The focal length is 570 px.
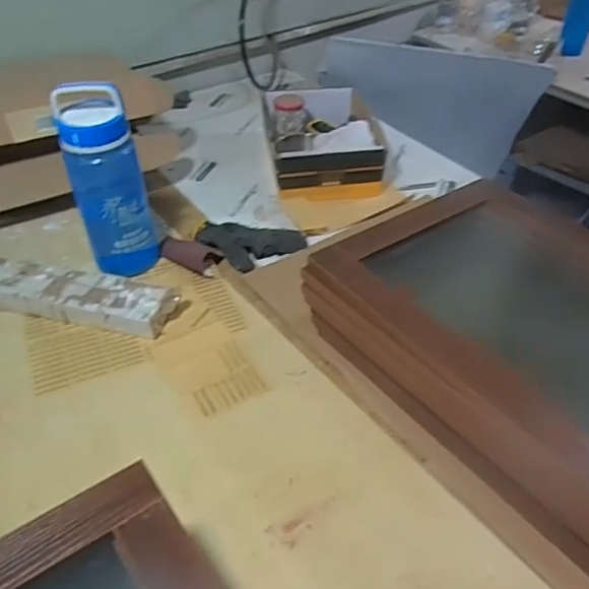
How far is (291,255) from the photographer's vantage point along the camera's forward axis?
0.985 meters

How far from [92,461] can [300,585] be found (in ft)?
0.946

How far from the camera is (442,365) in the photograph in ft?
2.091

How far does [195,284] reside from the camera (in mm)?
889

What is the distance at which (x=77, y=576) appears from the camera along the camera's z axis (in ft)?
1.446

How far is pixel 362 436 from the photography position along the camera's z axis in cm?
67.7

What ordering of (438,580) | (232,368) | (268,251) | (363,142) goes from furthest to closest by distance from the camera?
(363,142) > (268,251) > (232,368) > (438,580)

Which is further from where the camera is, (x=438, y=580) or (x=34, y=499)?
(x=34, y=499)

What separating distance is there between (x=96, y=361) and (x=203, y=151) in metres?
0.629

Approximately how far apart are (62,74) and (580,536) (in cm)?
109.5

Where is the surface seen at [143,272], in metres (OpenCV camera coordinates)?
(-0.241, -0.035, 0.911)

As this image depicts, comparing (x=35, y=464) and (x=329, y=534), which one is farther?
(x=35, y=464)

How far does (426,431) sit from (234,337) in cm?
29.2

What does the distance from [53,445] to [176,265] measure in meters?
0.343

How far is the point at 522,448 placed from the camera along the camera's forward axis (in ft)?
1.996

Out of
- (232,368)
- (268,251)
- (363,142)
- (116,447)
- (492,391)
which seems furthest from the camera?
(363,142)

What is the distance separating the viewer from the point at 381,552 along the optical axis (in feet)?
1.913

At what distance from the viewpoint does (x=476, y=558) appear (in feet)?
1.861

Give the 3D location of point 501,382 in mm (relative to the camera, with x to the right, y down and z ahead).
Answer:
(226, 96, 623)

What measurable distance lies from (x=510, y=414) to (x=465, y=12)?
1640 mm

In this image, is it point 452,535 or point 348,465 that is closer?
point 452,535

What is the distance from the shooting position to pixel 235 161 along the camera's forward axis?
48.36 inches

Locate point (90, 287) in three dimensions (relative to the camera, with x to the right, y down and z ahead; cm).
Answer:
(-30.0, -1.0, 83.8)
